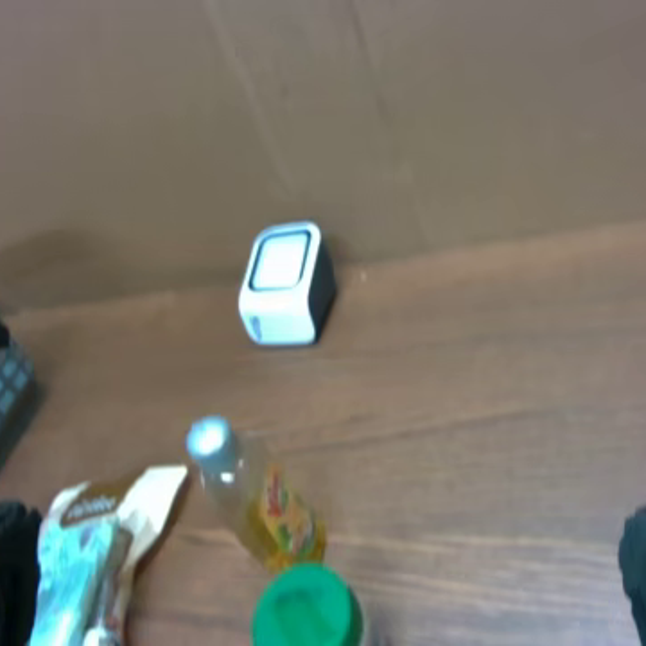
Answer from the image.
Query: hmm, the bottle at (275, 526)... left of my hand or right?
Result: left
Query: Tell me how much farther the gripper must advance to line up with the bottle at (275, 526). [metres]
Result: 0.244
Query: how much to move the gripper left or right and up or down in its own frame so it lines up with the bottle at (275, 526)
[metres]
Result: left: 0.051 and down: 0.235
